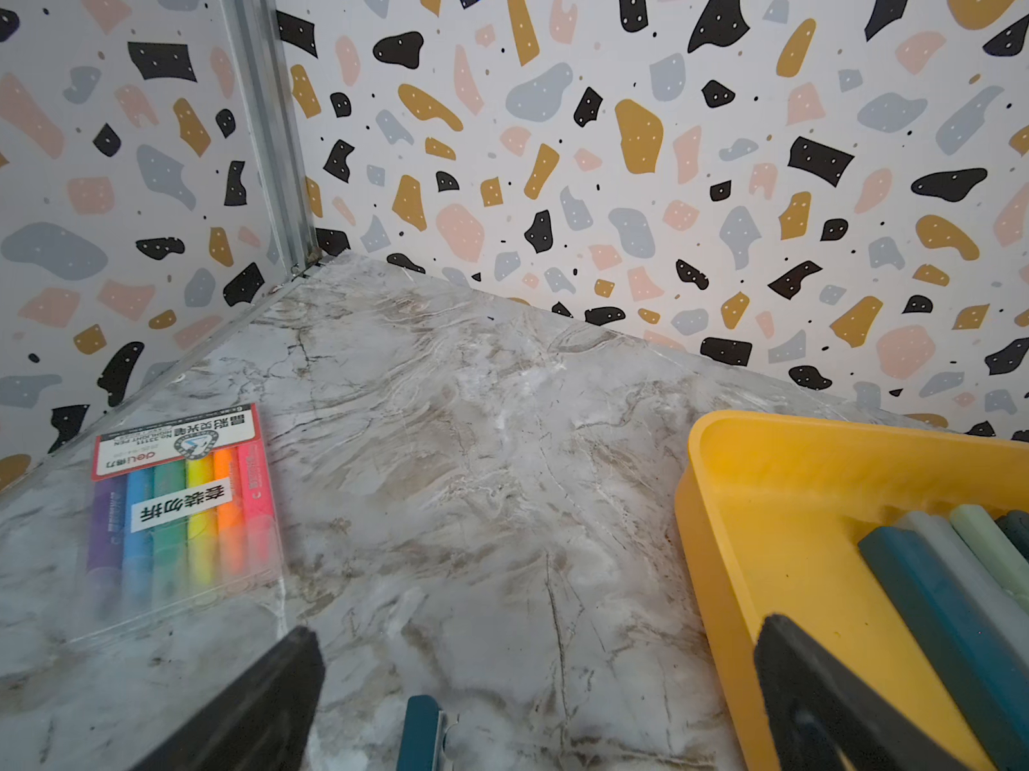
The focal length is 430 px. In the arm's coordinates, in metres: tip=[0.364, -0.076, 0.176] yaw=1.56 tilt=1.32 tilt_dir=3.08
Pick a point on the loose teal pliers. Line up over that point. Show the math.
Loose teal pliers: pixel (422, 732)
Spot straight below the gripper: below the image
Offset right in the image ~ -0.025 m
Offset up in the image ~ 0.018 m
Image right, in the arm's axes = (cos(yaw), sin(yaw)) = (cos(1.56), sin(1.56)) = (0.011, 1.000)
Image up, in the arm's axes = (-sin(yaw), cos(yaw)) = (-1.000, 0.011)
Move = offset right * image right + offset up * image up = -0.025 * (0.011, 1.000) + 0.018 * (-1.000, 0.011) = (-0.018, -0.025) m
Goal = tip + move = (0.364, -0.076) + (-0.018, -0.025) = (0.346, -0.101) m
Distance to move = sqrt((-0.018)**2 + (-0.025)**2) = 0.031 m
Lined up before moving (within 0.02 m)? 0.031 >= 0.02, so no
